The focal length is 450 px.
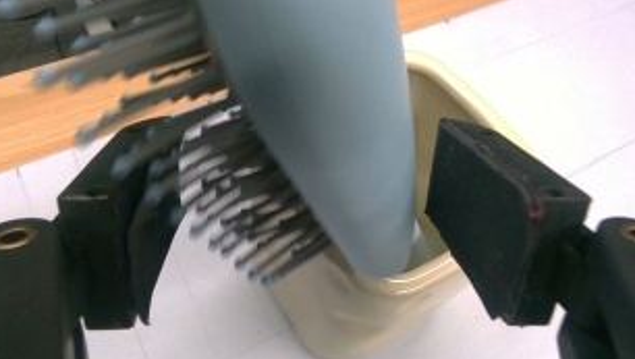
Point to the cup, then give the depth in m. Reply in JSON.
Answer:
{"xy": [362, 310], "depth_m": 0.138}

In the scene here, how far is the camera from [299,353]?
0.214 meters

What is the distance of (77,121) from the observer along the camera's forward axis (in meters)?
0.289

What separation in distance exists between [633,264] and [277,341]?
0.173 m

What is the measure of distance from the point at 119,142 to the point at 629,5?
1.480 ft

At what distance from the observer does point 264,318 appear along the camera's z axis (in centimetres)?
22.0

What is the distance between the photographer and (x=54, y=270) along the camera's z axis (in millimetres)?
63

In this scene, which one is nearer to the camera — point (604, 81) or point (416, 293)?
point (416, 293)

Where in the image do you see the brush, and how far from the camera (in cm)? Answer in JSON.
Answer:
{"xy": [310, 65], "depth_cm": 7.5}

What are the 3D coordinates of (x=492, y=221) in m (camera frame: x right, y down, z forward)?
(0.034, 0.008, 0.090)

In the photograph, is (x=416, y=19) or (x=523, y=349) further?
(x=416, y=19)

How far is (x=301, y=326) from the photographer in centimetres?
19.5

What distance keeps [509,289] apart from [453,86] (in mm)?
101

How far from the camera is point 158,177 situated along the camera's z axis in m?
0.088

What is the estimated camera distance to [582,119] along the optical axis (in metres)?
0.322

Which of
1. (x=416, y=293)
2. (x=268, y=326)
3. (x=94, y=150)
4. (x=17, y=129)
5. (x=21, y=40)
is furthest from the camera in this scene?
(x=21, y=40)

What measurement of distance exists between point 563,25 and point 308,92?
372mm

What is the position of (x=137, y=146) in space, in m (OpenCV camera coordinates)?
(-0.037, -0.007, 0.091)

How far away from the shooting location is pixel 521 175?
0.283 feet
